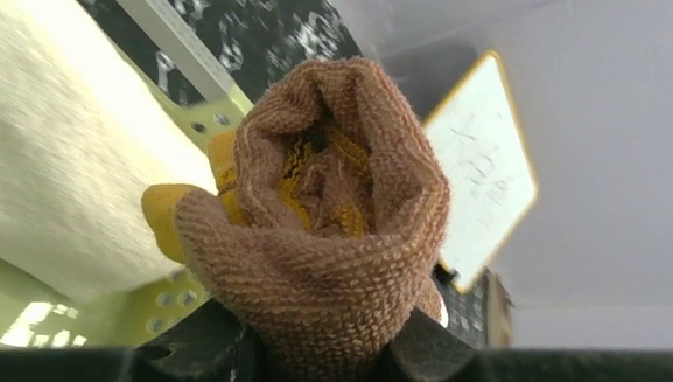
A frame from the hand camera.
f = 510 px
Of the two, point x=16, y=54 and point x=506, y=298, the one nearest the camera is point x=16, y=54.
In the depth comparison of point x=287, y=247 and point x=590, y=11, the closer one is point x=287, y=247.
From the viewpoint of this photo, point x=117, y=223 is 0.211 m away.
